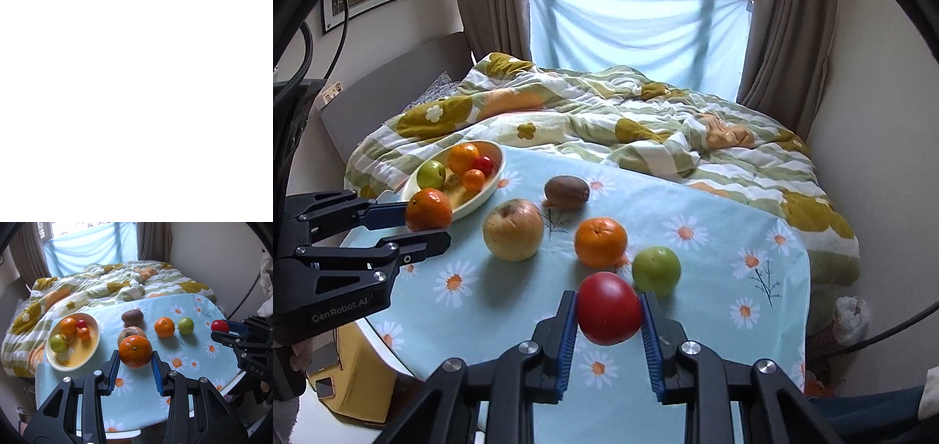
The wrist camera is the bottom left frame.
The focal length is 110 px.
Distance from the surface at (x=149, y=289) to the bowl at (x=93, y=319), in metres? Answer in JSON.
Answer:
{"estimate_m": 0.589}
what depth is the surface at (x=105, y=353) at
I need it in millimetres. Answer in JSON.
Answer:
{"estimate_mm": 272}
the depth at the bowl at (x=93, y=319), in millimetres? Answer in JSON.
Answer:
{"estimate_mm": 306}
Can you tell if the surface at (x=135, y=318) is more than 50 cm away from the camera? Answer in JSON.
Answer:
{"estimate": false}
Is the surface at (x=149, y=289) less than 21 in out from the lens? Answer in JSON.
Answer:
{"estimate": false}
